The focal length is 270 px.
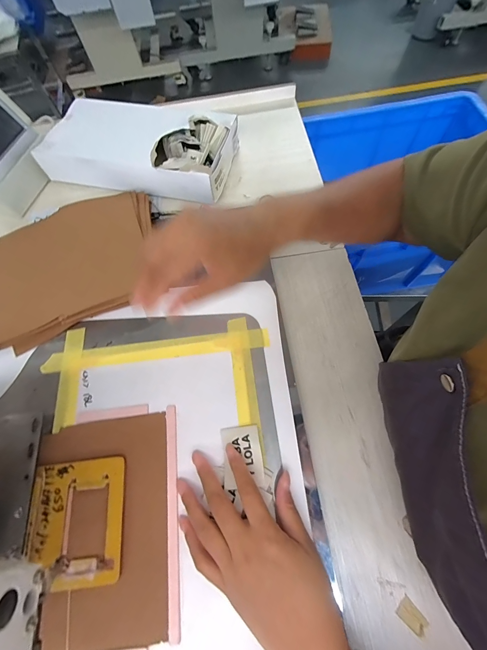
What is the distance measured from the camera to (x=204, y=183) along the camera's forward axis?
1.335ft

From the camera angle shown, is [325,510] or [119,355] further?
[119,355]

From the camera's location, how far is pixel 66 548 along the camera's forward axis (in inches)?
10.20

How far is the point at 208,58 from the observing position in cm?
203.3

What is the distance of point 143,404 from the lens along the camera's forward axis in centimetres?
31.4

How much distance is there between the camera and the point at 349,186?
27.0 cm

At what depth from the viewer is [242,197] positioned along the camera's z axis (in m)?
0.45

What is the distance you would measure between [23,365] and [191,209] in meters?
0.30

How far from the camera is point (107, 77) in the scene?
2017 millimetres

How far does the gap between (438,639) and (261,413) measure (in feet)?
0.80

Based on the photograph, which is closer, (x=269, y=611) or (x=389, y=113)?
(x=269, y=611)

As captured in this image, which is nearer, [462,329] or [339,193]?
[462,329]

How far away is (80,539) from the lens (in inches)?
10.47

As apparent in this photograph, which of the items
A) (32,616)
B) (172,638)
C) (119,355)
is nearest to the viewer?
(32,616)

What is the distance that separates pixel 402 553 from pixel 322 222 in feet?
1.11

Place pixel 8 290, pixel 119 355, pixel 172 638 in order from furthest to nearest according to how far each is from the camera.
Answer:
1. pixel 8 290
2. pixel 119 355
3. pixel 172 638

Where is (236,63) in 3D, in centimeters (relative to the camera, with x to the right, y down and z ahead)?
(-5.4, -194.7, 201.3)

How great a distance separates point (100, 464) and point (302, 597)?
0.22 m

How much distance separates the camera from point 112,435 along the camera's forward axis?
0.984 feet

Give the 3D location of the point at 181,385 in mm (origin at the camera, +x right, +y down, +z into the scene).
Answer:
(-73, 71, 319)

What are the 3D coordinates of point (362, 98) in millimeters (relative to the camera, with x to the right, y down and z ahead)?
(817, -1552, 1853)

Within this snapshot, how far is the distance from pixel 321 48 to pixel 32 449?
293.3 cm

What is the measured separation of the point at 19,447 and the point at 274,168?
21.31 inches
